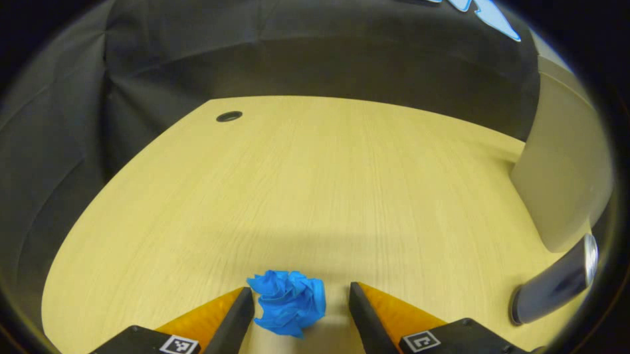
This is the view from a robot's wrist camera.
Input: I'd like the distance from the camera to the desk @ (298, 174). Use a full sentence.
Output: The distance between the lens and the desk @ (298, 174) is 27.9 centimeters.
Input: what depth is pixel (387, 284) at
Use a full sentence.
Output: The distance from the camera to pixel (387, 284) is 15.6 centimeters.
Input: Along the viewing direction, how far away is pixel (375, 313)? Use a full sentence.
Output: In camera coordinates, pixel (375, 313) has a depth of 9.6 centimeters.
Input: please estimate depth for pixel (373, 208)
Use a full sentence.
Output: The range from the camera to pixel (373, 208) is 23.4 centimeters.
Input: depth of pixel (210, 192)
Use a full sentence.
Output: The depth at pixel (210, 192) is 25.1 centimeters.
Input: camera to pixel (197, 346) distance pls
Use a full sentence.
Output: In camera coordinates, pixel (197, 346) has a depth of 5.2 centimeters.
